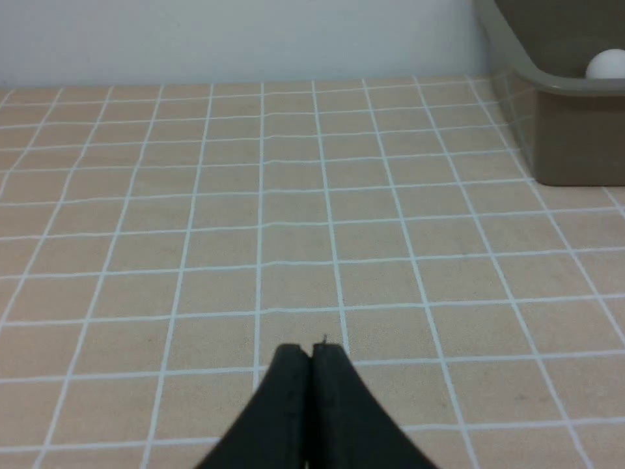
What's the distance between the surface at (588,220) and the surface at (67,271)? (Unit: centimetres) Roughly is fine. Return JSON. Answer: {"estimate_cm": 33}
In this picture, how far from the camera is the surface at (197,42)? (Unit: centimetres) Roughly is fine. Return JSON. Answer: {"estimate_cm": 56}
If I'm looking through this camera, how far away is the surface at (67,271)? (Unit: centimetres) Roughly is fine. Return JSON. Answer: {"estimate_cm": 36}
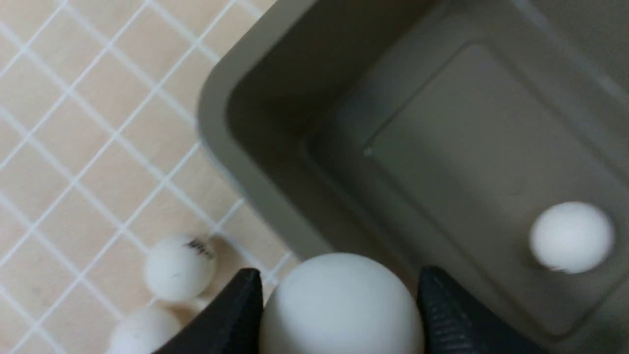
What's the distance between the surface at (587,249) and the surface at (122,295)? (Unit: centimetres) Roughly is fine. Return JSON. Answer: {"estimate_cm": 27}
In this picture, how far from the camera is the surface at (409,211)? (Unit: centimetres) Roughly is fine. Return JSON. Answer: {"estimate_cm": 28}
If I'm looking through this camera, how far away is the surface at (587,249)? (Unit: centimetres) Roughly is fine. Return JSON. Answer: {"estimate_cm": 23}
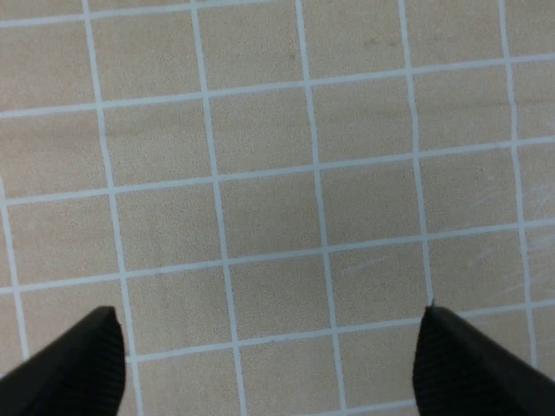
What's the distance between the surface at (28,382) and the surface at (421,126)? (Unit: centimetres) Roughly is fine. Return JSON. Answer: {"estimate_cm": 21}
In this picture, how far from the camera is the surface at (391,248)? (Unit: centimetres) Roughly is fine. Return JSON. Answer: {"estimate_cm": 25}
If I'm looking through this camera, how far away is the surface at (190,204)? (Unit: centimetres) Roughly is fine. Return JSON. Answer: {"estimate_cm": 24}
